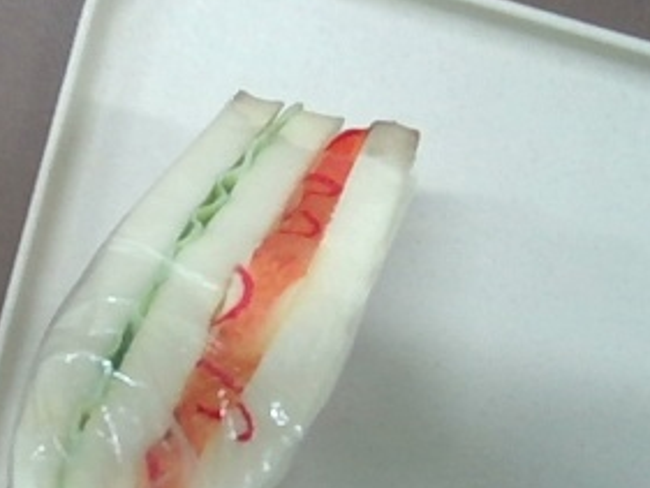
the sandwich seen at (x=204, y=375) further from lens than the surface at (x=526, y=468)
no

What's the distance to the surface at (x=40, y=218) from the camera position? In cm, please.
~25.8 centimetres

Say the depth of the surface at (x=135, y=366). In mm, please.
~155 millimetres

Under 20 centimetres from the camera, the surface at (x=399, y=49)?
no

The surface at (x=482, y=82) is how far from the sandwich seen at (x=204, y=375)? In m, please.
~0.144 metres

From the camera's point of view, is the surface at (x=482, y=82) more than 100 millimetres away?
yes

